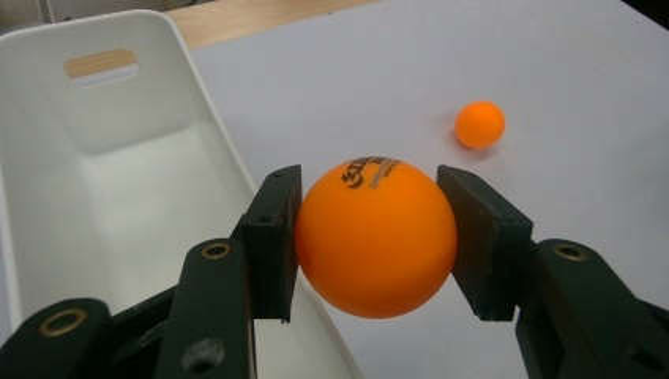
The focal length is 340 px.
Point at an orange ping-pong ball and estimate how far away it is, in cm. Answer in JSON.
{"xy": [376, 237], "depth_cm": 7.7}
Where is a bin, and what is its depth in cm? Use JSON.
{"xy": [101, 182], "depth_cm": 25.0}
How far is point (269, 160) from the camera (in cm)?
27.8
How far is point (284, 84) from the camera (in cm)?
32.4
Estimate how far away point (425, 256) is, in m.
0.078
